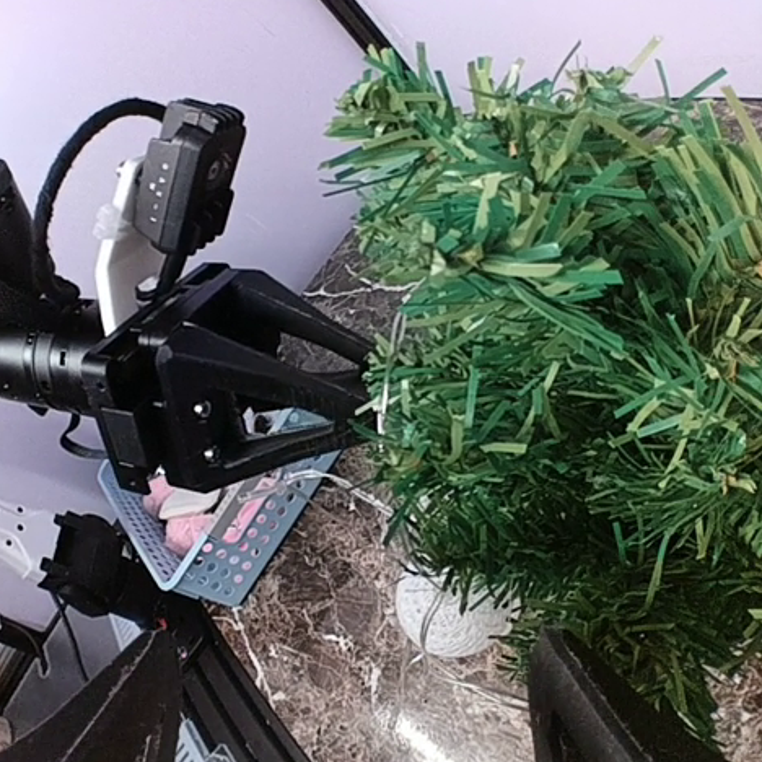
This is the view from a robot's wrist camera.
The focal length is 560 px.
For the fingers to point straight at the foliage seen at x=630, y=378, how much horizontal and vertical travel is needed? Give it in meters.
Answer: right 0.051 and up 0.047
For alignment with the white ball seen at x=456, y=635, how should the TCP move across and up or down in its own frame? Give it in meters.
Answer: right 0.066 and down 0.204
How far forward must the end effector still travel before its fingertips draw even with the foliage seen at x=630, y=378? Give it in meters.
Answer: 0.023
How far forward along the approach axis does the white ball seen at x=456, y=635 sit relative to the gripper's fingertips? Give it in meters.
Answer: 0.166
